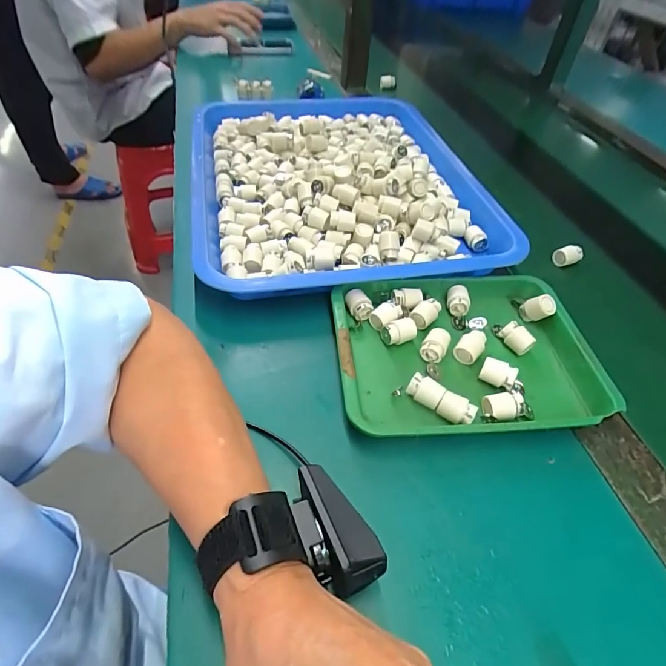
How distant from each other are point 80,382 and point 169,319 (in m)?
0.077

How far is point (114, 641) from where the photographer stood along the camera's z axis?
0.816ft

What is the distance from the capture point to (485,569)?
10.18 inches

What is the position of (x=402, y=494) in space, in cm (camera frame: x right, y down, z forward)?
(4.8, 11.1, 28.2)

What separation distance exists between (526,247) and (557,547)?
0.280m

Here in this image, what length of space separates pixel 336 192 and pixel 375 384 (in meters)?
0.227

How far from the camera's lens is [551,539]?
27.5 cm

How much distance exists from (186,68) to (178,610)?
0.958 meters

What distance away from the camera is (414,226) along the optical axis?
0.438 metres

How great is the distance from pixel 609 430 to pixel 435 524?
171mm

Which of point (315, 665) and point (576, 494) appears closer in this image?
point (315, 665)

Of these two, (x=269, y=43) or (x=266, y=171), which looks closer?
(x=266, y=171)

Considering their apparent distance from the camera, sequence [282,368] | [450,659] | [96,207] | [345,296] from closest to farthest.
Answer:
1. [450,659]
2. [282,368]
3. [345,296]
4. [96,207]

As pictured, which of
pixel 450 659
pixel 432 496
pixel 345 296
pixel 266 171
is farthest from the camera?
pixel 266 171

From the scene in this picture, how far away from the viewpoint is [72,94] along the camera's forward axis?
3.740 ft

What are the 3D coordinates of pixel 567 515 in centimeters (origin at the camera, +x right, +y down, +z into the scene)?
(16.2, 12.6, 28.5)

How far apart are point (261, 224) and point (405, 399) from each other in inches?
9.83

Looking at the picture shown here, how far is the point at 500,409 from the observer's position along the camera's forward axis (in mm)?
313

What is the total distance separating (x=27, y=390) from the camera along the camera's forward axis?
200mm

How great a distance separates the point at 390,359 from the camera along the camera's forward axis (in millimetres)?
361

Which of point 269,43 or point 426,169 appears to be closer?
point 426,169

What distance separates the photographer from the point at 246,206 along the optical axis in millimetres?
473

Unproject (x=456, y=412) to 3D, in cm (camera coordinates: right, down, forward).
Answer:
(9.3, 6.0, 31.2)
